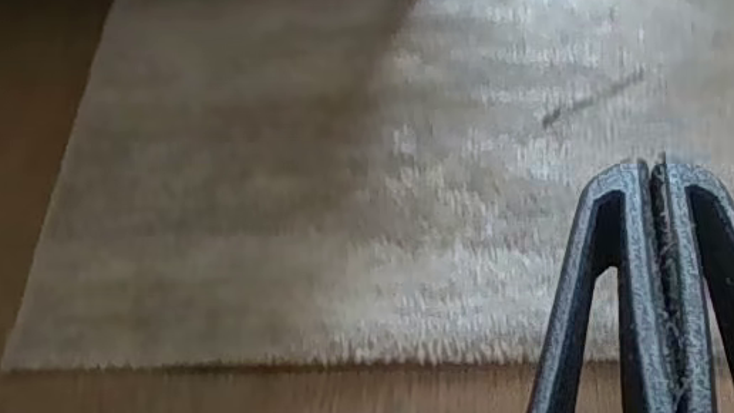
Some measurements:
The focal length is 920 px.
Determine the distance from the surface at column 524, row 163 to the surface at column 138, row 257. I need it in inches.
14.1 inches

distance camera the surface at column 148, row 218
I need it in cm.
90.8 centimeters

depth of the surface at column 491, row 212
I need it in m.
0.823 meters

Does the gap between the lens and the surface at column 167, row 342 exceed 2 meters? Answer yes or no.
no

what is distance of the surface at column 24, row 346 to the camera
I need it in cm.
87.6 centimeters

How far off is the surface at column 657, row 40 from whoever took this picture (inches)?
34.5 inches

